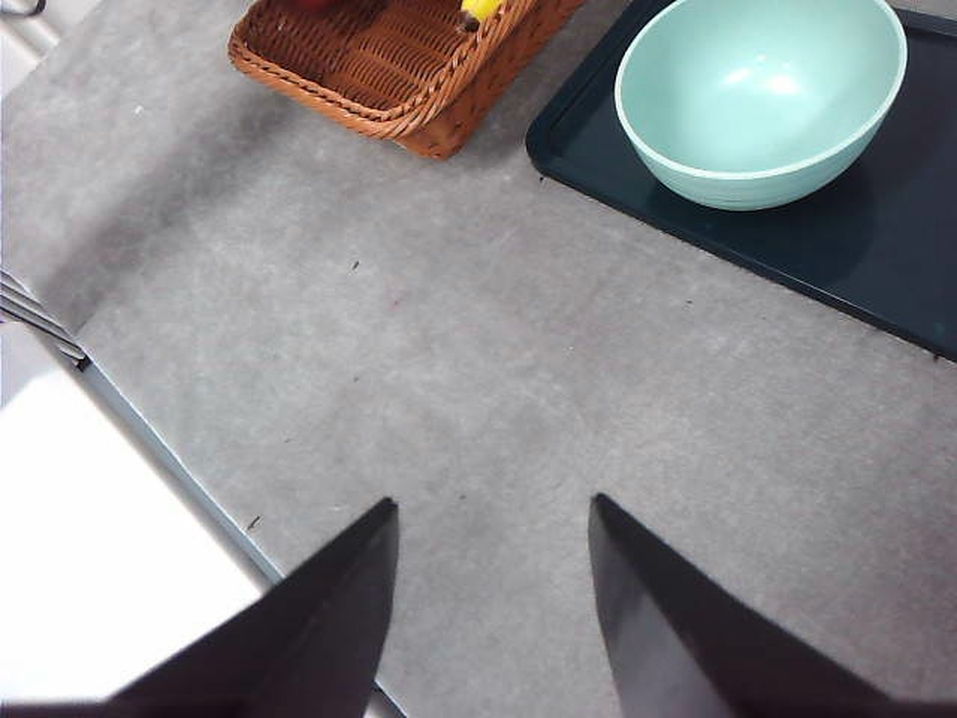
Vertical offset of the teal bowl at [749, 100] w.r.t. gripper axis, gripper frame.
Up by 6.9cm
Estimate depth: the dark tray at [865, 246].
Roughly 30.4cm
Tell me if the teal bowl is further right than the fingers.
Yes
